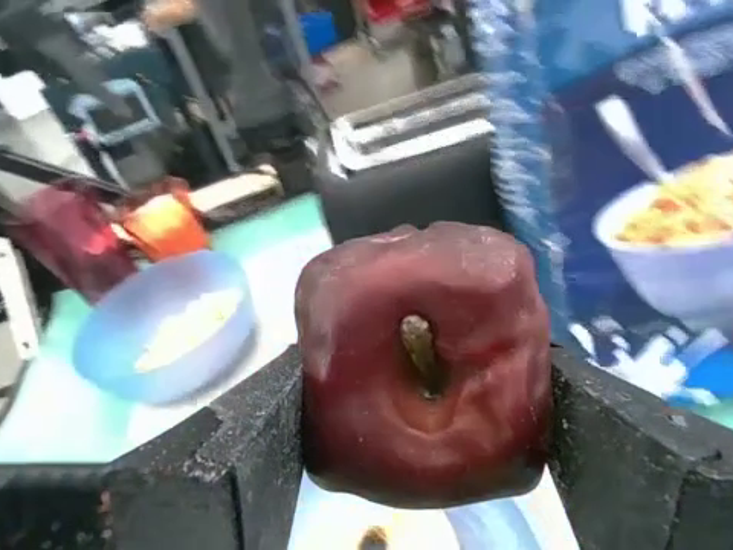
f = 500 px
- For my depth test, please say which of the spot at (646, 142) and the spot at (182, 138) is the farther object.
- The spot at (182, 138).
- Judging from the image, how far is the spot at (498, 457) from the spot at (687, 42)?
- 22.8 centimeters.
- how far between the spot at (497, 194) and the spot at (222, 294)
- 32.0 centimeters.
- The spot at (222, 294) and the spot at (687, 42): which of them is farther from the lens?
- The spot at (222, 294).
- Going by depth from the camera, is the spot at (497, 194) the nearer one relative to the spot at (498, 457)? Reply YES or NO.
- NO.
- What's the distance to the spot at (455, 416) from the camera position?
- 8.6 centimeters.
